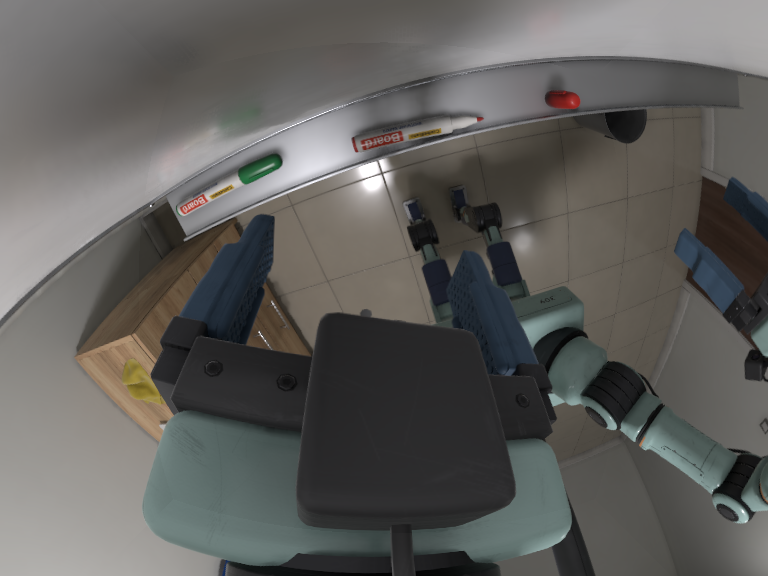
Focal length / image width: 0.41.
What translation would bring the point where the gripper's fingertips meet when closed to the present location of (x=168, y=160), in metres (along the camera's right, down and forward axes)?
(-0.070, -0.029, -0.069)

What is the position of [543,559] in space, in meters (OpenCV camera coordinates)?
(1.631, 2.777, 2.035)

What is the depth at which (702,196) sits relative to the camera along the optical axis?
1156mm

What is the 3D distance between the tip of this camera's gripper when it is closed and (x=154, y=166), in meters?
0.106

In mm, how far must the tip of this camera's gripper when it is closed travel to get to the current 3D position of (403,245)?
1238

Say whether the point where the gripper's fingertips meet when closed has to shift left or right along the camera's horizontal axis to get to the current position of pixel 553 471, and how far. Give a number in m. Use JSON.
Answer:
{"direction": "right", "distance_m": 0.050}

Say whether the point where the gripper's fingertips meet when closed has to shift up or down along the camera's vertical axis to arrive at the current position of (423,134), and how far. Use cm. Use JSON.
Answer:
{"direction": "up", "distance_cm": 12.1}

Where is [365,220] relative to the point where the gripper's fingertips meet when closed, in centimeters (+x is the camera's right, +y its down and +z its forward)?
(-7.0, -27.1, 115.3)

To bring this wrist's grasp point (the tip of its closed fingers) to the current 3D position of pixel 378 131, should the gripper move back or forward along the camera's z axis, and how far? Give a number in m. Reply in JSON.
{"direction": "forward", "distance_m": 0.098}

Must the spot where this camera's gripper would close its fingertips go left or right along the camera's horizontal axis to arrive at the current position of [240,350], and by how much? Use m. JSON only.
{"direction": "left", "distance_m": 0.026}

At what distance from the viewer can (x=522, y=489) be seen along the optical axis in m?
0.054

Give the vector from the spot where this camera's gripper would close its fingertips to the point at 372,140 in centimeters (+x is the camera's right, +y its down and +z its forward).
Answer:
(-0.1, -11.4, 10.0)

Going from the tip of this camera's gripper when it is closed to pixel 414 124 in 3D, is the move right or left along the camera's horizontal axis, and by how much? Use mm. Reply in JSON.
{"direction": "right", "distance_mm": 36}

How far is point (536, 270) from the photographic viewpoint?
1.464 m

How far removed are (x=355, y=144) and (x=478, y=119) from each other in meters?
0.116

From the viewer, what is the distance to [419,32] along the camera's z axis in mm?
52

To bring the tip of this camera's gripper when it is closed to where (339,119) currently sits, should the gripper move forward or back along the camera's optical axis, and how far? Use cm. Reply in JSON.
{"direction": "forward", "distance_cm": 10.3}

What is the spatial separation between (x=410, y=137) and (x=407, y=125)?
0.011 metres

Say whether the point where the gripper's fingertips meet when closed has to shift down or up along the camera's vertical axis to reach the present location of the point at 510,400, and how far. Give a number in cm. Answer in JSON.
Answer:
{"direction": "down", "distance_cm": 4.7}
